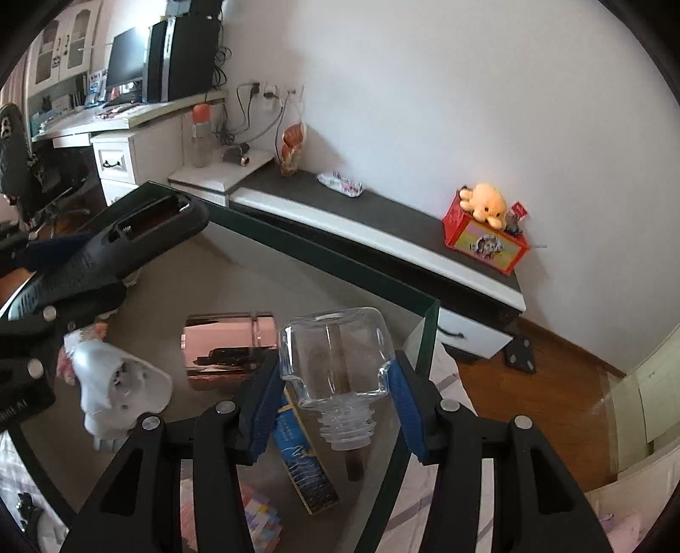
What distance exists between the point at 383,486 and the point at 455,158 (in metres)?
1.08

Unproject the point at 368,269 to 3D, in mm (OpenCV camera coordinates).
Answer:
(22, -15, 175)

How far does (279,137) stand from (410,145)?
55.2 cm

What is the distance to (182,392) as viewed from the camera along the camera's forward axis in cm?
13.9

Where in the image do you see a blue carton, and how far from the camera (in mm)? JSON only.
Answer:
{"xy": [304, 460], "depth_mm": 120}

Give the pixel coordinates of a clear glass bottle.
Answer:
(336, 357)

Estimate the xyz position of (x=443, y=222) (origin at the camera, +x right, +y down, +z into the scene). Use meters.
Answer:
(0.461, -0.295, 1.021)

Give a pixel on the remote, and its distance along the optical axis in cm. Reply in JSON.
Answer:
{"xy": [140, 238], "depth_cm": 11.1}

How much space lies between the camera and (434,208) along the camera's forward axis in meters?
1.04

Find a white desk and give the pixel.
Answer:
(128, 141)

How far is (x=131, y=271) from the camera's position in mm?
106

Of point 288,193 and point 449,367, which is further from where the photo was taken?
point 288,193

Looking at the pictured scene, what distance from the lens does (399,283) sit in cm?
17.2

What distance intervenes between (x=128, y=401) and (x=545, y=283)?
1590mm

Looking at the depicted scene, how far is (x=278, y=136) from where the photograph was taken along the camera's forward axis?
977mm

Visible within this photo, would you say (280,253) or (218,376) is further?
(280,253)

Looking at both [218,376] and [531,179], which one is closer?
[218,376]

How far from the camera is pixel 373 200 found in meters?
1.00

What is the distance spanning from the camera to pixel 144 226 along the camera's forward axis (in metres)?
0.12

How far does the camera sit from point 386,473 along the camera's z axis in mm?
104

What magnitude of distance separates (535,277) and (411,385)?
143.3 centimetres

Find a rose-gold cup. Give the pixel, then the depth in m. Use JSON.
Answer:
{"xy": [225, 349], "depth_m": 0.125}
